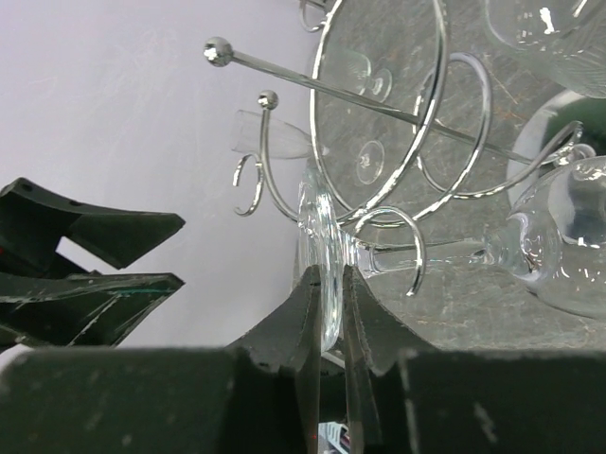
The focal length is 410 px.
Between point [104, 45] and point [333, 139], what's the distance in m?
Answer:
0.434
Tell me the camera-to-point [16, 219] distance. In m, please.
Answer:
0.305
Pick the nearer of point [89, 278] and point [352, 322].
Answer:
point [352, 322]
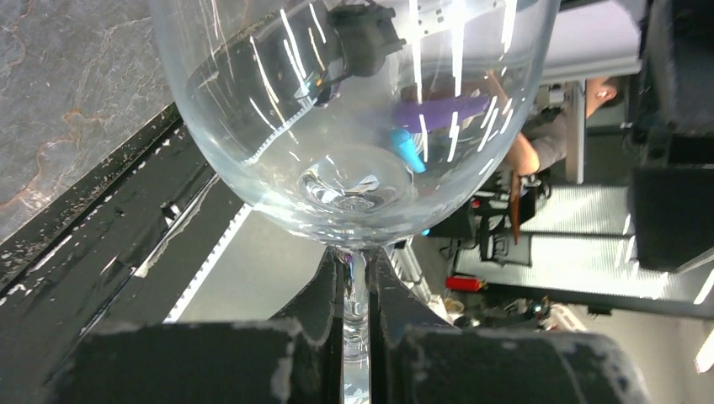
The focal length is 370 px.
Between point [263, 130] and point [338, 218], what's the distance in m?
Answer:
0.030
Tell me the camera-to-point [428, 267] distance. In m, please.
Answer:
3.470
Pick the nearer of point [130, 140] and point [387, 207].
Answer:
point [387, 207]
